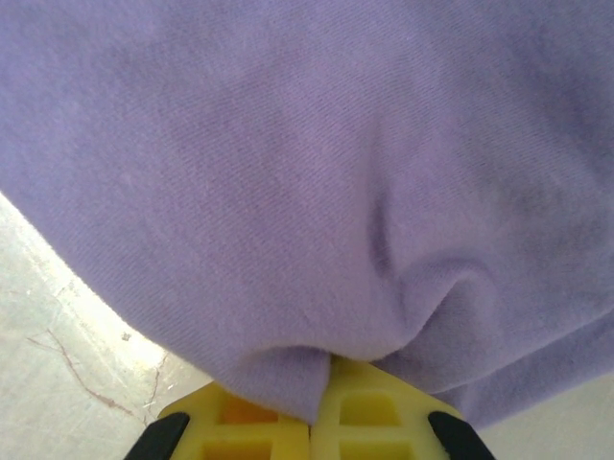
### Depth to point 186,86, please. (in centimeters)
roughly 7.0 cm

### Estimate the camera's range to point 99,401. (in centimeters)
roughly 9.5 cm

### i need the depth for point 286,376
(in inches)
roughly 2.8 in

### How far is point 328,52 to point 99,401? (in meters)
roughly 0.100 m

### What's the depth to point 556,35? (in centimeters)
roughly 9.0 cm

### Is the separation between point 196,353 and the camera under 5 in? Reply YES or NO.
YES

